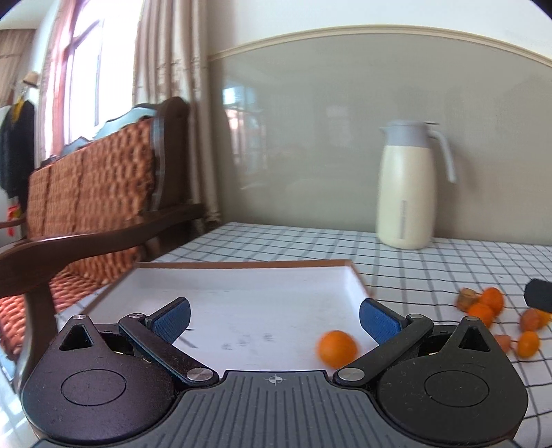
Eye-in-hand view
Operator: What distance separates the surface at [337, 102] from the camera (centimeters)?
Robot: 58.7 centimeters from the camera.
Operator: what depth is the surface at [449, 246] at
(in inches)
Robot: Looks like 19.3 inches.
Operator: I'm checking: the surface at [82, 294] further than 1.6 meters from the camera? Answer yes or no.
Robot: No.
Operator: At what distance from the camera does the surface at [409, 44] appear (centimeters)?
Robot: That's 45.6 centimeters.
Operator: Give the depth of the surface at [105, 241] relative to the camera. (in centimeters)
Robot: Depth: 43.3 centimeters.
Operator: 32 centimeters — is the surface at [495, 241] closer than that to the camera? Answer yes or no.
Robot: No.
